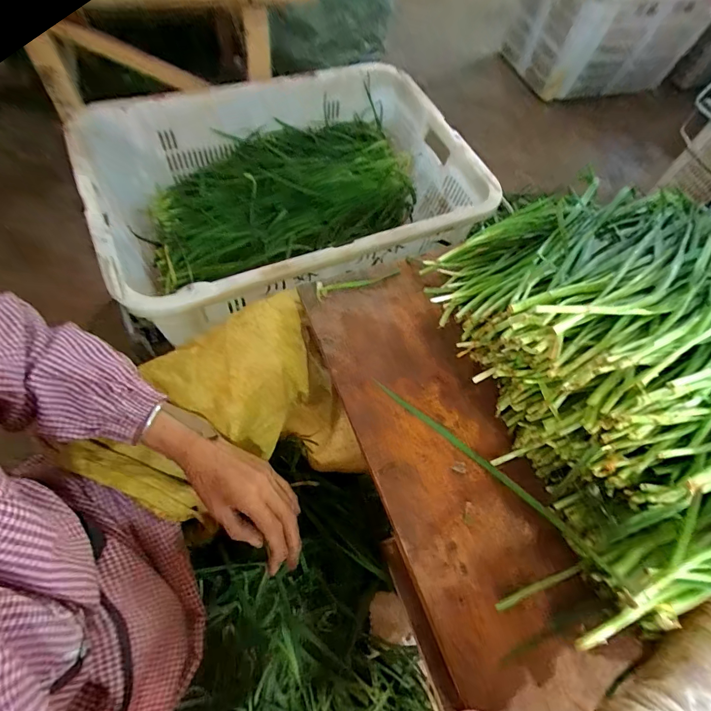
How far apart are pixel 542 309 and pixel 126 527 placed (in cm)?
44.0

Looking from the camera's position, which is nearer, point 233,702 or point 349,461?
point 233,702

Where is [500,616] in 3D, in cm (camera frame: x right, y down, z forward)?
(12.4, 22.2, 33.5)

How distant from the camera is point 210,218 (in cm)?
84.4

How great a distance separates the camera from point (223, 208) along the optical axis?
2.776 feet

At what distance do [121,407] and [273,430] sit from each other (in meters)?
0.193

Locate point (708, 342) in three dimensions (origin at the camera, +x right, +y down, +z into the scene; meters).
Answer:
(0.279, -0.010, 0.312)

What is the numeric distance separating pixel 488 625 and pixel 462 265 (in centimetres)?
37.9

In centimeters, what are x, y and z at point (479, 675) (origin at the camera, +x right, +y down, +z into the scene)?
(9.9, 25.7, 31.7)

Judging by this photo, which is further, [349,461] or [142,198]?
[142,198]

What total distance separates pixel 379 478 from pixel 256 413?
0.176 meters

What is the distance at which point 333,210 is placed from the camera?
2.927 ft

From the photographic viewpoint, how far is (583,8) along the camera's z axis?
47.56 inches

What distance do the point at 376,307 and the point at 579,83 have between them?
1.624m

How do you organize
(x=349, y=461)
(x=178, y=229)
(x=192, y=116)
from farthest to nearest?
(x=178, y=229), (x=192, y=116), (x=349, y=461)

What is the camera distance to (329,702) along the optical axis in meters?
0.518

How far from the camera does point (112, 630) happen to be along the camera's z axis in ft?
1.024

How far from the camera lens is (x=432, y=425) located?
0.412 m

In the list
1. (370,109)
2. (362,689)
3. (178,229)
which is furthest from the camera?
(370,109)

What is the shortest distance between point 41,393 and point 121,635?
0.691 feet

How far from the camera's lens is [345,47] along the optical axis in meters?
1.463

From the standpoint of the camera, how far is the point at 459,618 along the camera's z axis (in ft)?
1.098

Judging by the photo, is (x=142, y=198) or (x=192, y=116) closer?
(x=192, y=116)
